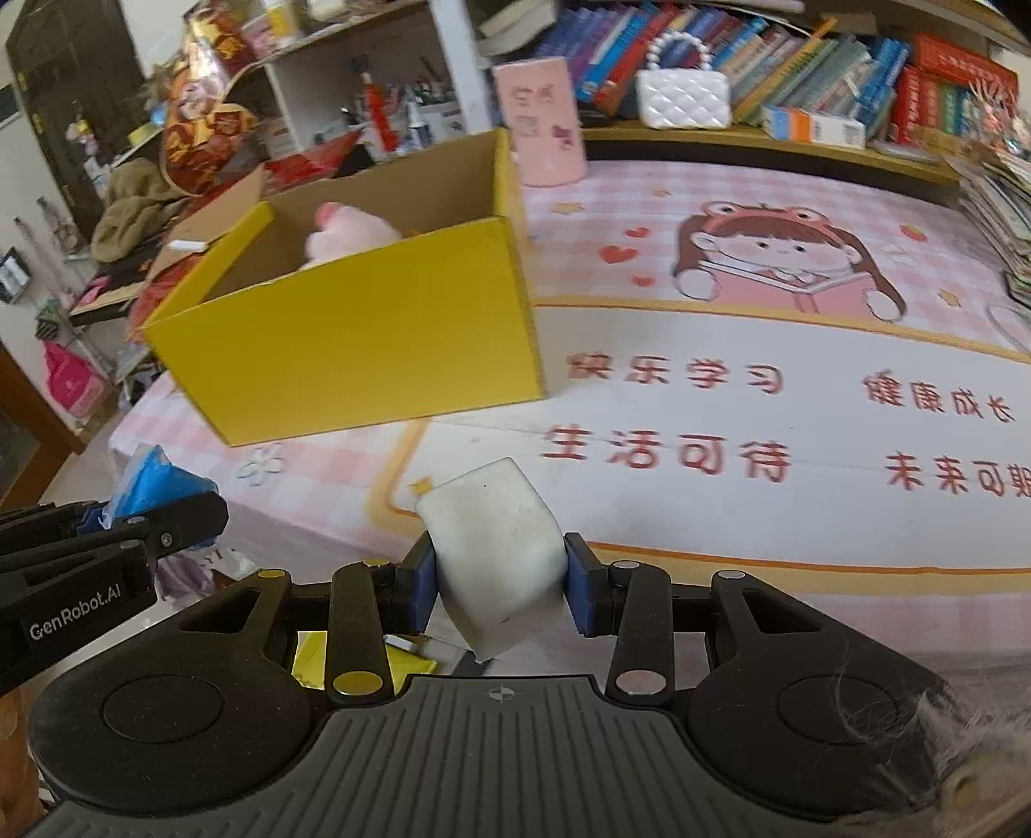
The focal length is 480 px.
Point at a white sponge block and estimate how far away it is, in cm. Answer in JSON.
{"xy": [497, 548], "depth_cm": 12.2}
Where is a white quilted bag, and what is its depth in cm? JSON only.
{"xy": [684, 97], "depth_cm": 48.5}
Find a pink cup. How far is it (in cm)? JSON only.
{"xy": [545, 123], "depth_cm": 47.2}
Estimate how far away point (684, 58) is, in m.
0.471
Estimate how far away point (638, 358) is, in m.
0.295
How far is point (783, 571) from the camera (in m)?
0.184
